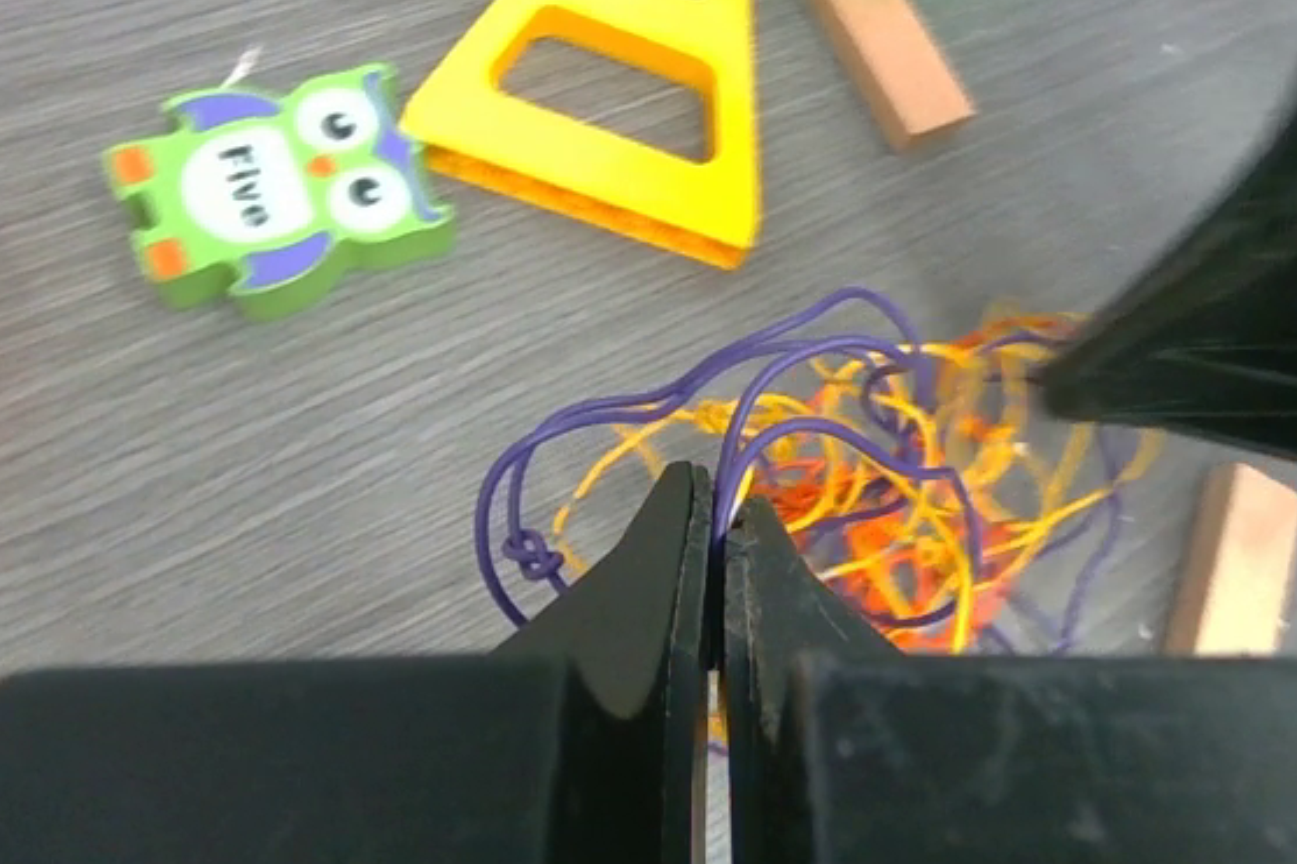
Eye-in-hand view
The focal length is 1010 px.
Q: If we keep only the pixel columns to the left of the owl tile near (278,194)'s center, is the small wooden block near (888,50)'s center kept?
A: no
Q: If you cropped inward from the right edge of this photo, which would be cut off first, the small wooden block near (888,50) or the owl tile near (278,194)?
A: the small wooden block
